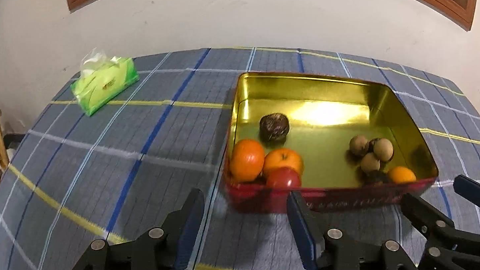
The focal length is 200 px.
With a single light equally far from each, which of the dark wrinkled fruit near (273, 125) or the green tissue pack would shade a tinier patch of the surface behind it?
the dark wrinkled fruit
If the image were mirrored left-to-right, which side would the green tissue pack be on relative to the red fruit near (280, 177), left or right?
right
If the red fruit near (280, 177) gets picked up only if it is not farther from the camera than the green tissue pack, does the red fruit near (280, 177) get picked up?
yes
Which side of the green tissue pack, left or right in the camera view, faces away from the red fruit near (280, 177)?
left
Would a negative result for the width of the green tissue pack minus the width of the dark wrinkled fruit near (273, 125) indicate a calculation mistake?
yes
Towing the dark wrinkled fruit near (273, 125) and the red fruit near (280, 177) away from the lens together, is the red fruit near (280, 177) the trailing one?
yes
